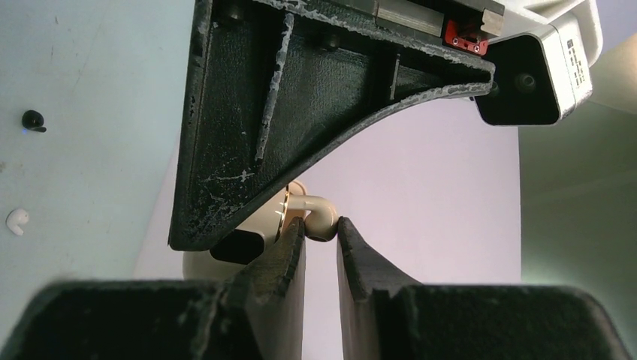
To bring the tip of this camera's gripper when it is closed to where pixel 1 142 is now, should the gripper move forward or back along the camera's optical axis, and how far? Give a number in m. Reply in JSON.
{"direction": "forward", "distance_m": 0.137}

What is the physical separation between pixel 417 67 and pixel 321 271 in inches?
27.21

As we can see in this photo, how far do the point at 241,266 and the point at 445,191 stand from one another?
32.51 inches

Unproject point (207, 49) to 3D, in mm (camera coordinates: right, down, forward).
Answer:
(-31, -36, 88)

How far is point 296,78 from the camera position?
99 millimetres

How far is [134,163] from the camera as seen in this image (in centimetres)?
56.5

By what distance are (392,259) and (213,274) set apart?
721 millimetres

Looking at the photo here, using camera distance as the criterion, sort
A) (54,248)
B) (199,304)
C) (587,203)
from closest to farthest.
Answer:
(199,304) → (54,248) → (587,203)

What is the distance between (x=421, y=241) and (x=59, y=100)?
75.2 cm

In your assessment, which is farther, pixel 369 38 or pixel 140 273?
pixel 140 273

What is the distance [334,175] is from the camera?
0.815 metres

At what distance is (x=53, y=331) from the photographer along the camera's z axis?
0.031m

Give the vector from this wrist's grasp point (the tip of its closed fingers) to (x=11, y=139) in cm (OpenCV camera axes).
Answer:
(-28.5, -5.6, 14.7)

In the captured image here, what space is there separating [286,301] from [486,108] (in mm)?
142

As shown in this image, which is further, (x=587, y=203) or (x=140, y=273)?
(x=587, y=203)

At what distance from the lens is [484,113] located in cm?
16.2

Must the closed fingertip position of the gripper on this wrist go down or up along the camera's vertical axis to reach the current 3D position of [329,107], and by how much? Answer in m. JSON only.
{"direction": "up", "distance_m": 0.042}

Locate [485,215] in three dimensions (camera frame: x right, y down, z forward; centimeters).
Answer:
(44.4, 9.5, 87.0)

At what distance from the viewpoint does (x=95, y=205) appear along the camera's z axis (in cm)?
46.6

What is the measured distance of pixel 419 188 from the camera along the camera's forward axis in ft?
2.782

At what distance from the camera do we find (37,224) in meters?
0.356

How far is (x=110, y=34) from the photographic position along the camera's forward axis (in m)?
0.413

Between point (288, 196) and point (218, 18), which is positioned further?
point (288, 196)

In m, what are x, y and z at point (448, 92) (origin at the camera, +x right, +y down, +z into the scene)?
(0.042, -0.029, 0.108)

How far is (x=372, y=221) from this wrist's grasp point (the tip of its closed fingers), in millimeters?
672

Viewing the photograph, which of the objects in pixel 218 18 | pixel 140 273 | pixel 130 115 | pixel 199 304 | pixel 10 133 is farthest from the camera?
pixel 140 273
